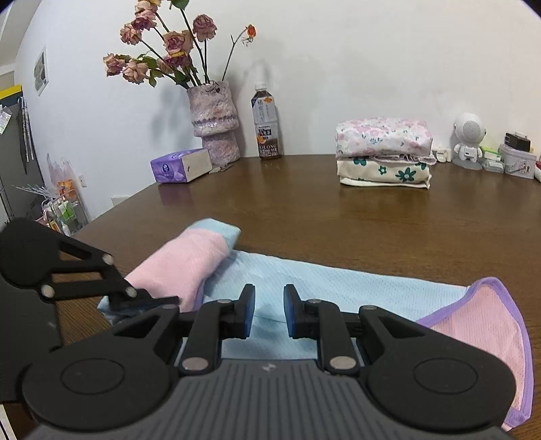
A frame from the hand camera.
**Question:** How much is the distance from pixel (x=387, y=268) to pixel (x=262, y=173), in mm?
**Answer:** 396mm or so.

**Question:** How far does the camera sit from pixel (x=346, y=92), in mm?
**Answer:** It's roughly 561mm from the lens.

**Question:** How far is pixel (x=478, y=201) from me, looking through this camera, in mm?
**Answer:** That's 311mm.

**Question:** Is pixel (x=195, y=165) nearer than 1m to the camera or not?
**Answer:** Yes

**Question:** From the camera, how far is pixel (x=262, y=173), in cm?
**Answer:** It's about 56.3cm away.

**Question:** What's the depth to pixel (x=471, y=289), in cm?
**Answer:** 15.8cm or so.

